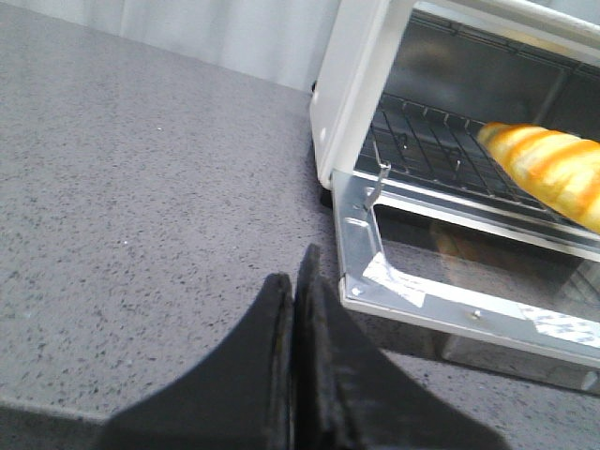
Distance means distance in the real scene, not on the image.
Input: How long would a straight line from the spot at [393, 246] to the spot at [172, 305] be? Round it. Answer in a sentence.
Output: The distance of the spot at [393, 246] from the spot at [172, 305] is about 20 centimeters.
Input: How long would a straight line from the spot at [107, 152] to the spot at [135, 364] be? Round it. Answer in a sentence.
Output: The distance of the spot at [107, 152] from the spot at [135, 364] is about 23 centimeters.
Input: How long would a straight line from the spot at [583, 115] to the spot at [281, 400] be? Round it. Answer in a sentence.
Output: The distance of the spot at [583, 115] from the spot at [281, 400] is about 60 centimeters.
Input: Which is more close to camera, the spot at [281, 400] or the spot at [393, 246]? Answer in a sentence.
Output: Comparing how far the spot at [281, 400] and the spot at [393, 246] are from the camera, the nearer is the spot at [281, 400].
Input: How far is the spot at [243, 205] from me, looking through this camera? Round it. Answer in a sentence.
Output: From the lens, the spot at [243, 205] is about 38 centimeters away.
